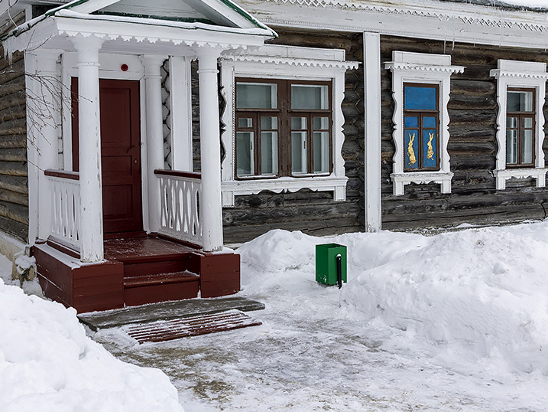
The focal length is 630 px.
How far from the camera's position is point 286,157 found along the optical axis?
8711 mm

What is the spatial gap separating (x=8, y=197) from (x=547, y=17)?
8401 mm

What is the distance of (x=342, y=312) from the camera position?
6027 millimetres

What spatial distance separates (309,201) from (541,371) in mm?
4817

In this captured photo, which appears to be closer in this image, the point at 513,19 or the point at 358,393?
the point at 358,393

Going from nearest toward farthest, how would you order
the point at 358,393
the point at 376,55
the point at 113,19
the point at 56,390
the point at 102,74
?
the point at 56,390
the point at 358,393
the point at 113,19
the point at 102,74
the point at 376,55

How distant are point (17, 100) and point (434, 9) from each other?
224 inches

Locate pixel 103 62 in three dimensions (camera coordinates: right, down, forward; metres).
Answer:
(-1.98, -1.66, 7.17)

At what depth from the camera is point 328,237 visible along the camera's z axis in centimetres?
886

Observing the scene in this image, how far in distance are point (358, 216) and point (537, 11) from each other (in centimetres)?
419

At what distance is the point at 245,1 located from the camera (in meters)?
7.96

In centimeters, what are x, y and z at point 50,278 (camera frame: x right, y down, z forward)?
(-230, 74, 649)

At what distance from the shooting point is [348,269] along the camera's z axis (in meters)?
7.61

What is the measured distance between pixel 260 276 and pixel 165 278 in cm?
128

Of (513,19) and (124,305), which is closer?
(124,305)

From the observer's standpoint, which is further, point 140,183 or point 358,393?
point 140,183

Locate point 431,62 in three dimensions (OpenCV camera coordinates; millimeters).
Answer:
(2380, -2175, 9559)

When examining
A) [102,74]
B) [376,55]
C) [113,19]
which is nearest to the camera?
[113,19]

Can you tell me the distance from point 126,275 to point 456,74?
6.26 m

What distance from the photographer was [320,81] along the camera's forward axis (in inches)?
347

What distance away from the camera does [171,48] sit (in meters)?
6.77

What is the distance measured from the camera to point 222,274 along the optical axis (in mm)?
6620

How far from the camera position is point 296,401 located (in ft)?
13.2
